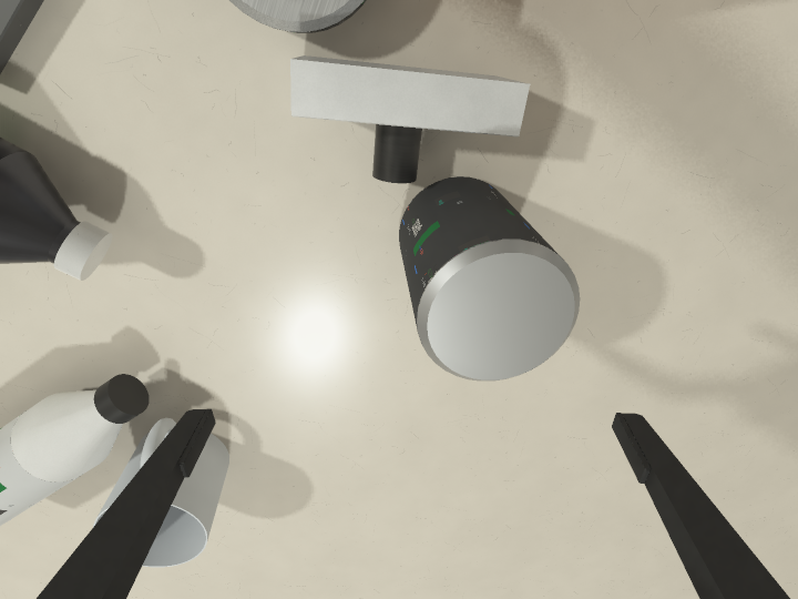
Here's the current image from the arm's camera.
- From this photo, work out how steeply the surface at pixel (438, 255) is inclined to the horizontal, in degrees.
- Around 90 deg
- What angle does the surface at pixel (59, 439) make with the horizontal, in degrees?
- Around 31 deg
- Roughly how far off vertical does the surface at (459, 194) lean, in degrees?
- Around 0 deg
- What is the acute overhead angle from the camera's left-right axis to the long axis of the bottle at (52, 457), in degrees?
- Around 33 deg
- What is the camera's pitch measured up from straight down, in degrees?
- Around 30 deg
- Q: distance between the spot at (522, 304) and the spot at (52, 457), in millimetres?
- Around 305 millimetres
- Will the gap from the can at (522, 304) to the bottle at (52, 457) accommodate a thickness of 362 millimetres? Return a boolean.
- False
